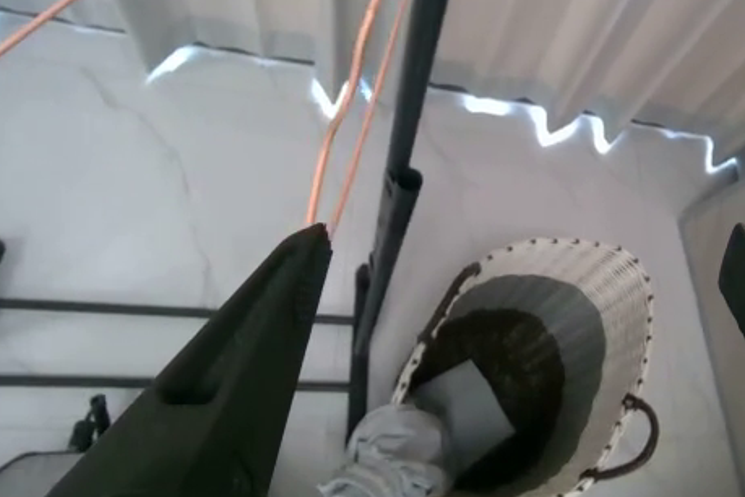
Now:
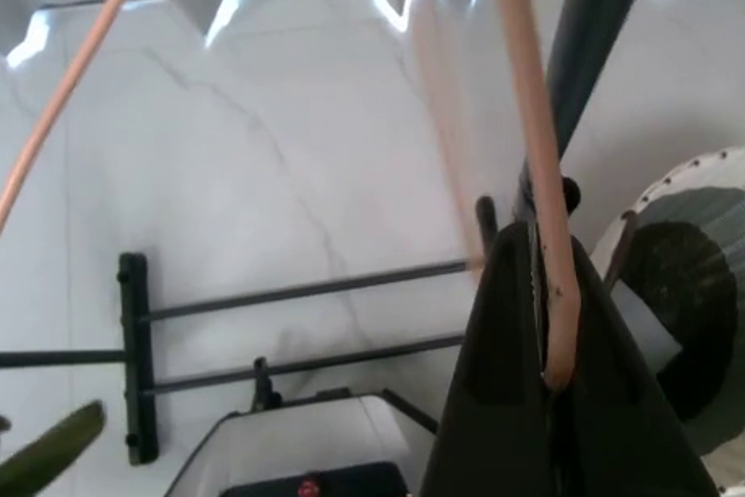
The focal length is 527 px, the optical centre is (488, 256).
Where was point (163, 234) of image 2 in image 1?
[32, 230]
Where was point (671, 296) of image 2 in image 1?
[512, 383]
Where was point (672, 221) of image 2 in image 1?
[520, 310]
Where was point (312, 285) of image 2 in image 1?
[178, 309]
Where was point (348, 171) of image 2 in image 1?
[246, 216]
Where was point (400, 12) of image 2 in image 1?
[333, 102]
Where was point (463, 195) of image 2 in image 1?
[349, 261]
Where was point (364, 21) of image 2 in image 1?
[299, 102]
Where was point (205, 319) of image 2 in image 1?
[47, 318]
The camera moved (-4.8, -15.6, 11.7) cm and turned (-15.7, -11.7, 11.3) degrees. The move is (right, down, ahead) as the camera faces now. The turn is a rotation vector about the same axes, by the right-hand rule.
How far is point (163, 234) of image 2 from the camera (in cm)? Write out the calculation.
In image 1: (32, 230)
Lens distortion: too large to triangulate
Depth: about 106.2 cm
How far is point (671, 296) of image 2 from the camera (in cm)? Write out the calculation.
In image 1: (512, 383)
Lens distortion: small
Without the rotation = (512, 383) rotated by (15.7, 11.7, -11.3) degrees = (631, 220)
Shift in y = 220 - 296 = -76 px
Pixels from centre = 220 - 256 = -36 px
Depth = (focal length * move down - pixels from centre * move ahead) / shift = (527 * (-15.6) - (-36) * 11.7) / (-76) = (-8221.2 - (-421.2)) / (-76) = -7800 / (-76) = 102.6 cm
